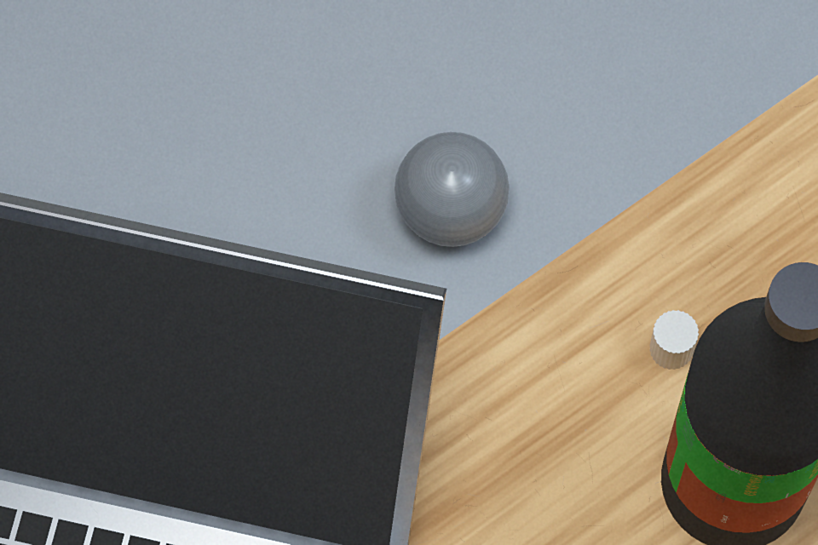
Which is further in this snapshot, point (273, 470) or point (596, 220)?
point (596, 220)

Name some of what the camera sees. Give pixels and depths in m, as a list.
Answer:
- ball [452,189]: 1.498 m

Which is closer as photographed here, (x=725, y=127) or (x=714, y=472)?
(x=714, y=472)

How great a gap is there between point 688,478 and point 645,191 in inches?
7.87

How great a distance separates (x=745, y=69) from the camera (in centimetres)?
158.2

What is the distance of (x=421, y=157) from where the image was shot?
4.947 ft

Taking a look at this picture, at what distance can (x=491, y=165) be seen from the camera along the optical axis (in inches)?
59.39

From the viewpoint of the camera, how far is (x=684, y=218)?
5.096 feet

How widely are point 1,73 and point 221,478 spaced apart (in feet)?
0.91

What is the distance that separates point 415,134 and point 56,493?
27.4 centimetres

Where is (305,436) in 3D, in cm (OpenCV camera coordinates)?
(-5.1, 8.0, 142.5)

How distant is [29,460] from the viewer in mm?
1481

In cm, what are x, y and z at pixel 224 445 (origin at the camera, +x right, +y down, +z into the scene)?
(-9.2, 8.6, 144.2)

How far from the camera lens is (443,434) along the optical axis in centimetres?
151.5

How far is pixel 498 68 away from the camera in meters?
1.58

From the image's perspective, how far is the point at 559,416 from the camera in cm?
151.8

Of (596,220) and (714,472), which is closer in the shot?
(714,472)

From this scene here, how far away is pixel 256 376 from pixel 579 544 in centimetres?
20.7
